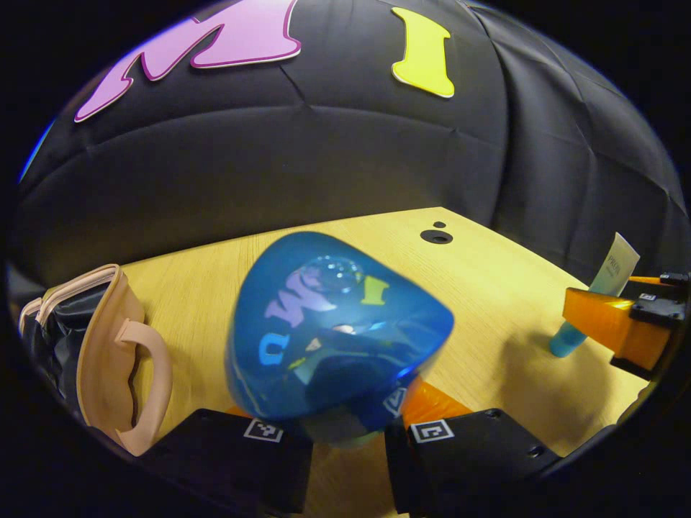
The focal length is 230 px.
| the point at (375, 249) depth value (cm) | 31.2 |
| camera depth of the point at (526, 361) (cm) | 13.1 |
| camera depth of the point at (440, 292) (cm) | 22.6 |
